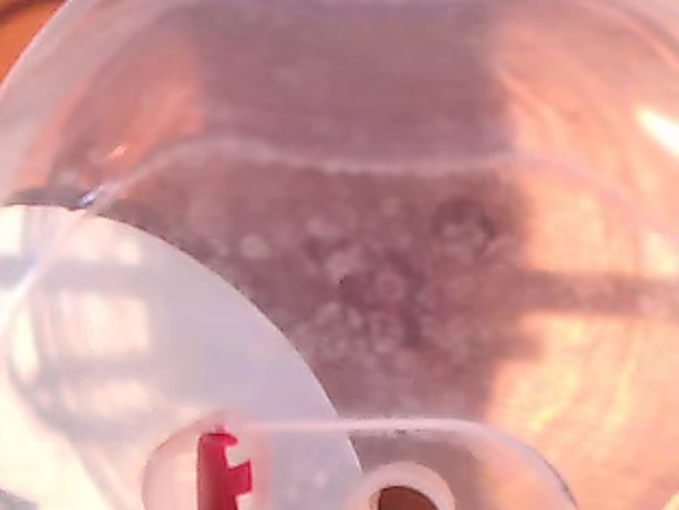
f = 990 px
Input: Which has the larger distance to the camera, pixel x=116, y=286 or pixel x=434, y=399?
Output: Pixel x=434, y=399.
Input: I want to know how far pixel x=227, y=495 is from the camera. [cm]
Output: 12.2 cm.
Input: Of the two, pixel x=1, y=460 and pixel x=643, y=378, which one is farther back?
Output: Pixel x=643, y=378.
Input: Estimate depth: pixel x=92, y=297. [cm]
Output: 20.6 cm.
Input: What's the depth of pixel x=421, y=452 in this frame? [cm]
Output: 25.4 cm.
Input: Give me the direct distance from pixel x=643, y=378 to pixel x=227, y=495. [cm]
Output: 15.6 cm.
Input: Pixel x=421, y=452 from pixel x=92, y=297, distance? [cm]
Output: 9.7 cm.
